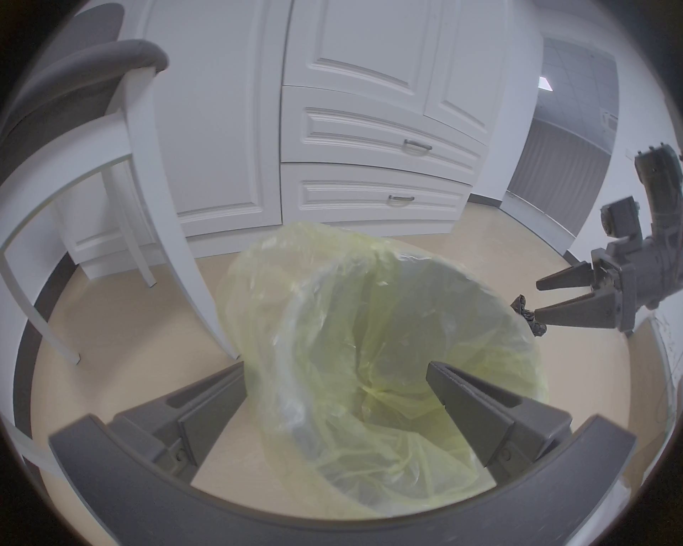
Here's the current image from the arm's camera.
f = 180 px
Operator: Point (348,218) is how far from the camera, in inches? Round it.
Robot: About 23 inches
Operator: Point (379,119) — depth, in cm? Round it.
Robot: About 39 centimeters
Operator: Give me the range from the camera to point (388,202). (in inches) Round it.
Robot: About 24 inches
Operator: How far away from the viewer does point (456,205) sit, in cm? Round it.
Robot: About 72 centimeters
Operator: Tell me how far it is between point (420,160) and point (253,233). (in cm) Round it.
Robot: About 57 centimeters
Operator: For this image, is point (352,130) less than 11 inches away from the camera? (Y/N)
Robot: N
